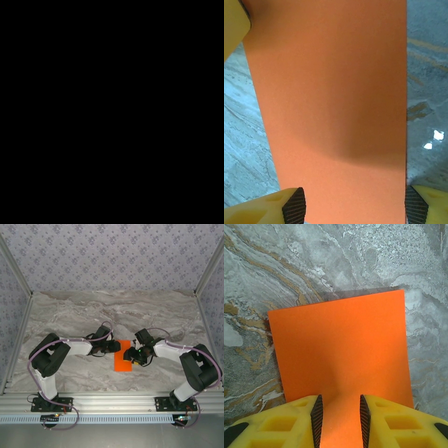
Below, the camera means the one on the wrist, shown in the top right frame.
| fingertip approach offset of the paper at column 337, row 98 (millimeters) | 20 |
| sideways offset of the paper at column 337, row 98 from fingertips (millimeters; count right as positive) | -8 |
| required vertical TCP shift to the paper at column 337, row 98, wrist frame (millimeters; positive means up) | 40 |
